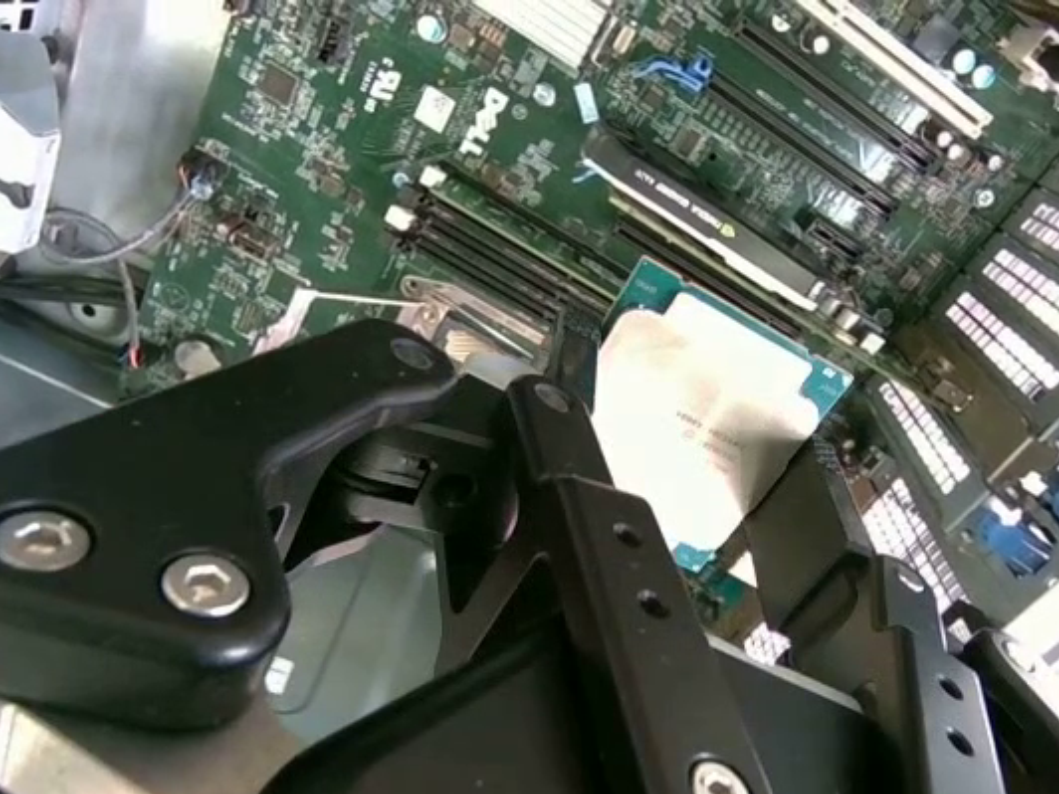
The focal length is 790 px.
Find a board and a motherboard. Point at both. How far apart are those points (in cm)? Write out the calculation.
Board: at (331, 104), depth ≈ 29.2 cm
Motherboard: at (403, 150), depth ≈ 30.1 cm
Difference across the image ≈ 2.8 cm
Depth difference = 30.1 - 29.2 = 0.9 cm
Distance = √(difference across the image² + depth difference²) = √(2.8² + 0.9²) = 2.9 cm
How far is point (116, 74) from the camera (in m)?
0.302
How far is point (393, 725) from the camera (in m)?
0.065
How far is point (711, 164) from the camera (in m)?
0.301
